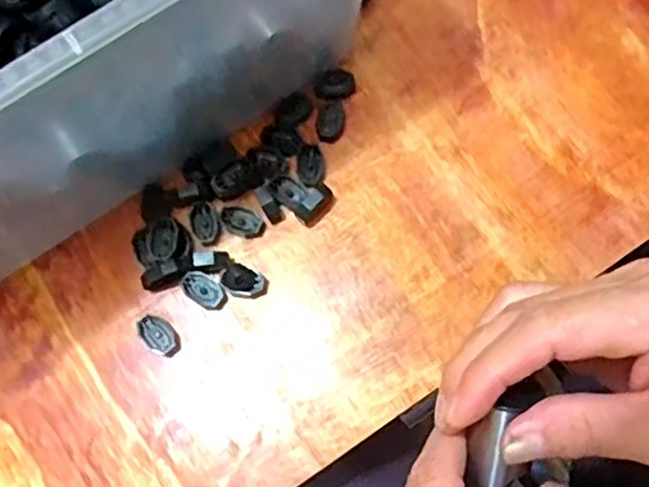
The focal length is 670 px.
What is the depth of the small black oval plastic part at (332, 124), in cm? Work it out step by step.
Edge pixels: (330, 101), (330, 143)
Real span: about 2.3 cm
Span in the image = 143 - 101 = 42 px
Depth = focal length * real span / span in the image = 670 * 2.3 / 42 = 36.7 cm
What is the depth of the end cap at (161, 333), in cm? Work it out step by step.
Edge pixels: (143, 316), (174, 354)
Real span: about 2.4 cm
Span in the image = sqrt((174 - 143)^2 + (354 - 316)^2) = 49 px
Depth = focal length * real span / span in the image = 670 * 2.4 / 49 = 32.8 cm
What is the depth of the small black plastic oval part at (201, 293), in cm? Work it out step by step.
Edge pixels: (184, 276), (223, 304)
Real span: about 2.4 cm
Span in the image = sqrt((223 - 184)^2 + (304 - 276)^2) = 48 px
Depth = focal length * real span / span in the image = 670 * 2.4 / 48 = 33.5 cm
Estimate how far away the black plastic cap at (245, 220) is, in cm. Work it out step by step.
Edge pixels: (219, 215), (265, 228)
Real span: about 2.4 cm
Span in the image = sqrt((265 - 219)^2 + (228 - 215)^2) = 48 px
Depth = focal length * real span / span in the image = 670 * 2.4 / 48 = 33.5 cm
